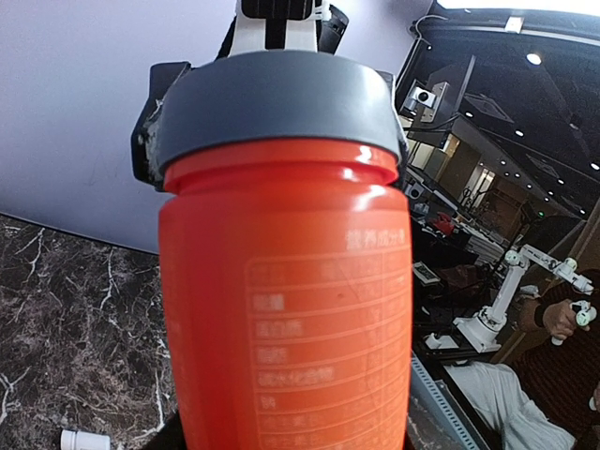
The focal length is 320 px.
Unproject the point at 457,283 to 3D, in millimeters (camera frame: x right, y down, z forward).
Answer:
(1806, 622, 3155)

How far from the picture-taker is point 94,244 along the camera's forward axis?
2.010 feet

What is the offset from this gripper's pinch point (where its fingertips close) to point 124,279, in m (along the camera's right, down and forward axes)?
(-0.332, 0.051, 0.476)

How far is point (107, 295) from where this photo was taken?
512 mm

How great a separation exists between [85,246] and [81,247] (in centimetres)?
1.2

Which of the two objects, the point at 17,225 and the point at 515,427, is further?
the point at 515,427

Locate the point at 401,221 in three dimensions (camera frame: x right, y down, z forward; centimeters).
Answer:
(2.2, -0.1, 6.1)

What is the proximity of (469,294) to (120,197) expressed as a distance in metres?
3.393

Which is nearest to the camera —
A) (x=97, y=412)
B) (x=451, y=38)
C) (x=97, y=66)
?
(x=97, y=412)

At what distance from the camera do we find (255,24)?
143 mm

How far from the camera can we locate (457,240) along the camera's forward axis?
11.438 ft

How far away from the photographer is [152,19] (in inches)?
20.05

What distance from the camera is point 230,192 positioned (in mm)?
50

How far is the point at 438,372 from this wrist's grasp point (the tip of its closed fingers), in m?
0.817

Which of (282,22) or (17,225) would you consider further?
(17,225)

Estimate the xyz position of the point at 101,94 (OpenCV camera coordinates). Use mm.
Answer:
(-396, -275, 550)

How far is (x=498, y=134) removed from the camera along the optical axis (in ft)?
13.745

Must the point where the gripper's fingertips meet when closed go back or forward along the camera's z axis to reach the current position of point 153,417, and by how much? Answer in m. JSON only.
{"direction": "back", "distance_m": 0.020}

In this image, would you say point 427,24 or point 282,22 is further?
point 427,24

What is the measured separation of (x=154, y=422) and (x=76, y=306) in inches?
20.05

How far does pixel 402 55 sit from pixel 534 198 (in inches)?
182.66

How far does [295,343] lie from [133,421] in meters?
0.053

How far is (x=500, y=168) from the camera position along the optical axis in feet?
13.422

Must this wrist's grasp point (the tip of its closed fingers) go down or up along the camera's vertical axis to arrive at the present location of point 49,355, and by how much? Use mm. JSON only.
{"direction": "down", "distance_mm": 133}

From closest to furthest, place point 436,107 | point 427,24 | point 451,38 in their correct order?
1. point 451,38
2. point 427,24
3. point 436,107

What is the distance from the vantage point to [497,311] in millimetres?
846

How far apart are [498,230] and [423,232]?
1263 millimetres
